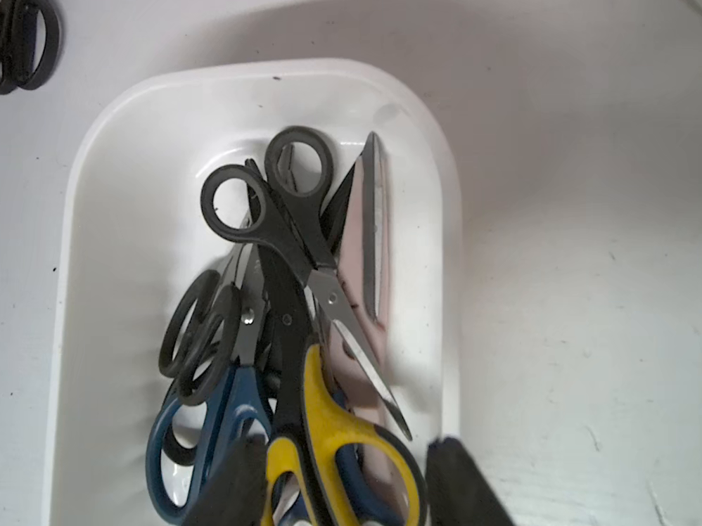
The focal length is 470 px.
Aiming the tool tip at the scissors located at 26,67 without moving forward requires 7.8 in to the left and 0.8 in up.
In the gripper's forward direction, the gap from the tips to the scissors located at 26,67 measures 9.3 in.
